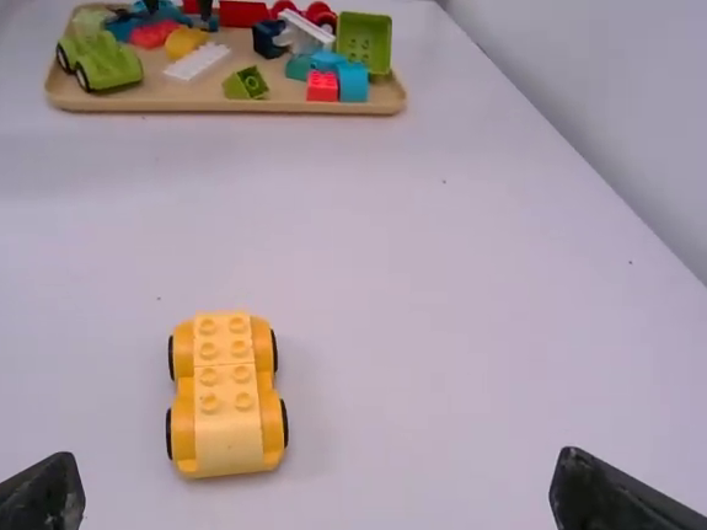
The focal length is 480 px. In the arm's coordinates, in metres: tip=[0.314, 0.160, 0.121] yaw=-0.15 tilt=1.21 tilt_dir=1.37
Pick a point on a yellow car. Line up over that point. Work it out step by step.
Yellow car: at (226, 395)
Where the gripper would land: below the picture
Gap right in the picture: about -0.031 m
Gap up in the picture: about 0.089 m
Picture right, in the arm's axes = (cos(yaw), sin(yaw)) = (cos(-0.15), sin(-0.15)) = (0.989, -0.149)
Picture up, in the arm's axes = (-sin(yaw), cos(yaw)) = (0.149, 0.989)
Move = gap right * picture right + gap up * picture up = -0.031 * (0.989, -0.149) + 0.089 * (0.149, 0.989) = (-0.017, 0.093) m
New position = tip + move = (0.314, 0.160) + (-0.017, 0.093) = (0.297, 0.253) m
Length of the move = sqrt((-0.017)^2 + 0.093^2) = 0.095 m
Lined up already (within 0.02 m)? 0.095 >= 0.02, so no
